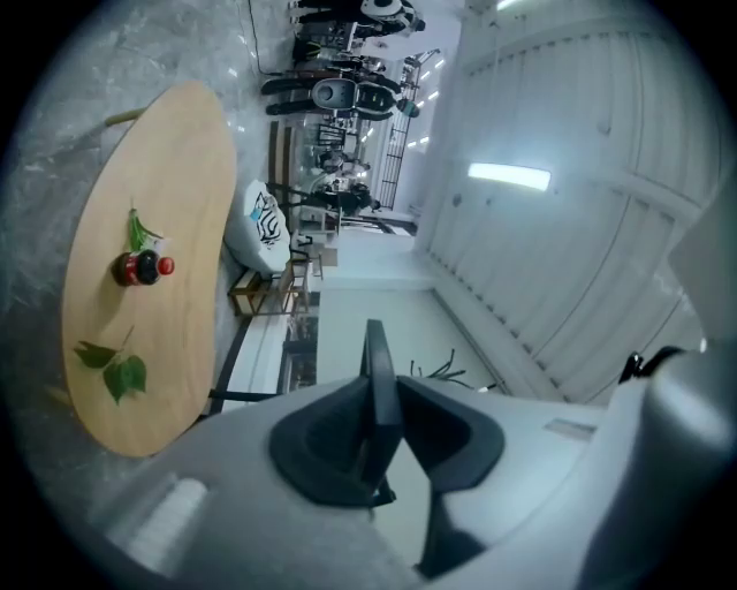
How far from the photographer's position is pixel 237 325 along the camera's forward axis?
1370 millimetres

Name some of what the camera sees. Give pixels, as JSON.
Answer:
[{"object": "table", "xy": [173, 173]}, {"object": "small red-capped bottle", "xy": [138, 266]}]

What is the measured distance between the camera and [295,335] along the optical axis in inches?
71.32

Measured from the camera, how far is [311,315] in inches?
84.91

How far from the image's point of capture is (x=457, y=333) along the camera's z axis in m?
2.175

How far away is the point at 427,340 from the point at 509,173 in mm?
2090

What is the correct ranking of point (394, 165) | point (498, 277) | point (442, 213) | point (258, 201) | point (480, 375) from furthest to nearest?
point (394, 165) → point (442, 213) → point (498, 277) → point (480, 375) → point (258, 201)

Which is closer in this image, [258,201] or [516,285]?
[258,201]

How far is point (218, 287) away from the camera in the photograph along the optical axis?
1082 mm

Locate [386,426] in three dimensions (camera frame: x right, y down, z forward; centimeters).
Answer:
(0.5, 7.2, 7.9)

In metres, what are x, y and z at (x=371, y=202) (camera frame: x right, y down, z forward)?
(-0.132, -1.923, 3.455)

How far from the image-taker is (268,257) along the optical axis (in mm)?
1348

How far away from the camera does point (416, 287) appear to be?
286.1 centimetres

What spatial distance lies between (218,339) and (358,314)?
4.984 ft

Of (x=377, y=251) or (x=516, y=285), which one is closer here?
(x=516, y=285)

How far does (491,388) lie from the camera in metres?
1.529

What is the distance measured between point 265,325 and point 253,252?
709 millimetres

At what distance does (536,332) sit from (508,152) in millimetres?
2258
